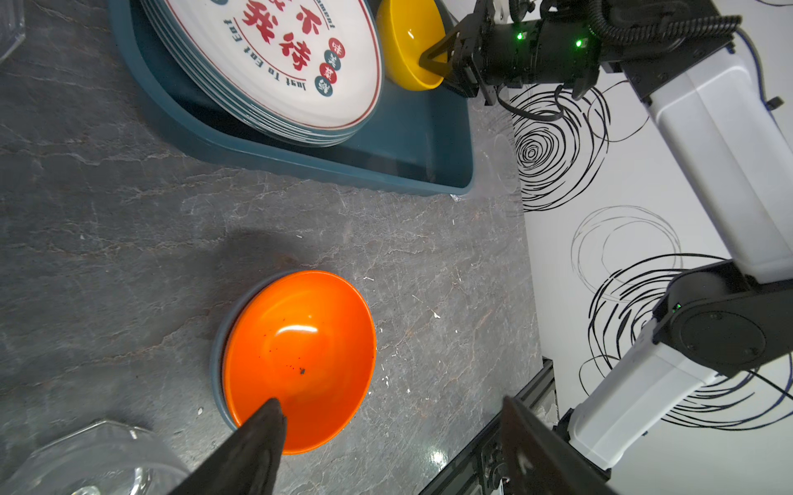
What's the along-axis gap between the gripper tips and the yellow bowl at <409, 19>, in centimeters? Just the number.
37.4
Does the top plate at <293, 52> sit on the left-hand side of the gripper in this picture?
Yes
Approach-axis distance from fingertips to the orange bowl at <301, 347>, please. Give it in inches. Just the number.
4.7
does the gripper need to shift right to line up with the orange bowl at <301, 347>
No
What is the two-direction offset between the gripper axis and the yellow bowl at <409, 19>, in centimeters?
right: 2.5 and up: 17.7
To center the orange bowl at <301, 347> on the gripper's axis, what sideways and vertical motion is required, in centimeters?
left: 7.7 and down: 8.9
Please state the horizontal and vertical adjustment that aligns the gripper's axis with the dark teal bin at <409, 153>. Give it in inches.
right: 1.1 and up: 1.2
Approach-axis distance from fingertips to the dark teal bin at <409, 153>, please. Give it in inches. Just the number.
13.4
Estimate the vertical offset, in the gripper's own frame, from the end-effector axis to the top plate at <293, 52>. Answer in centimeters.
up: 12.6
